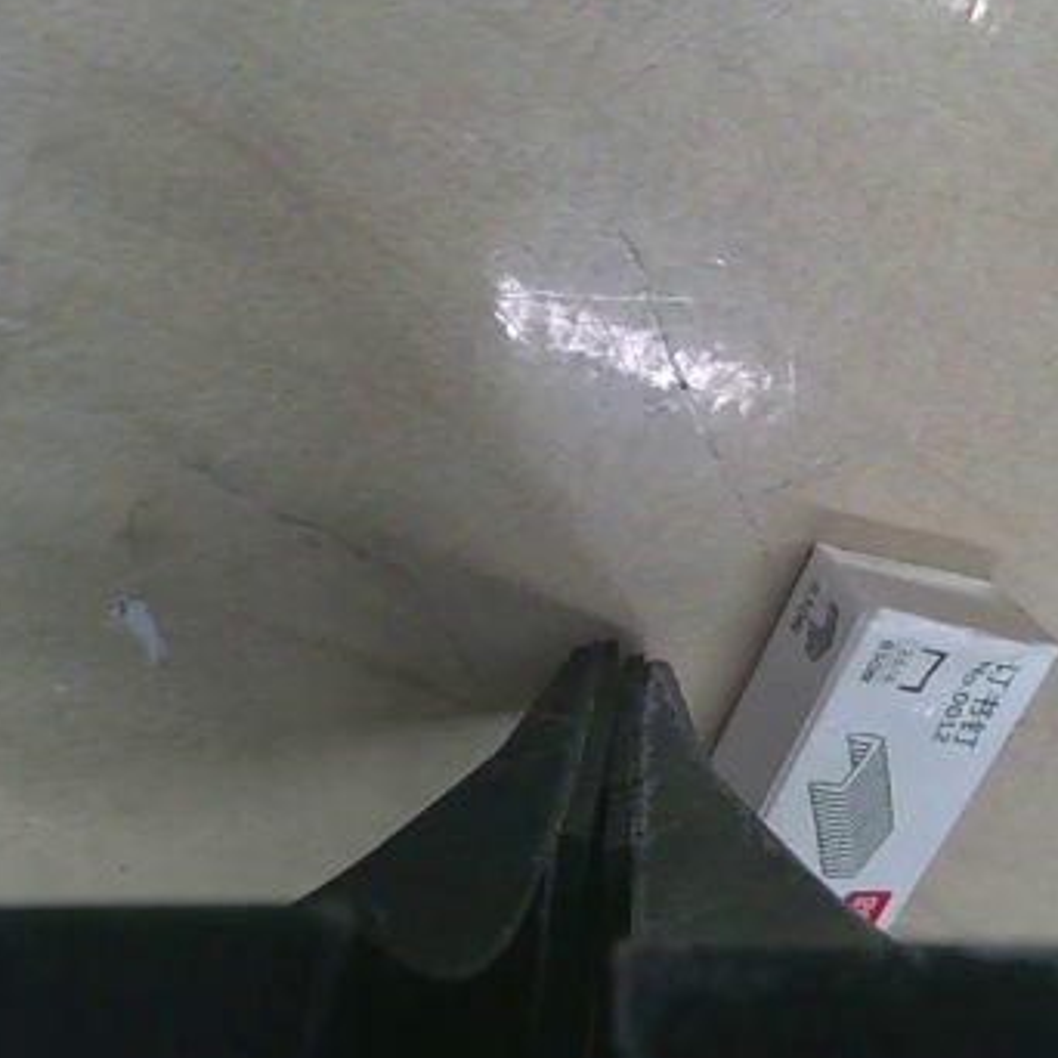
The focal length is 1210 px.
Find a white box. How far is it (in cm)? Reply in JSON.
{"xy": [892, 728], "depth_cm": 14.9}
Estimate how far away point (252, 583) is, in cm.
12.9
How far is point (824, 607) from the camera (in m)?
0.15
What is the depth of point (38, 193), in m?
0.10
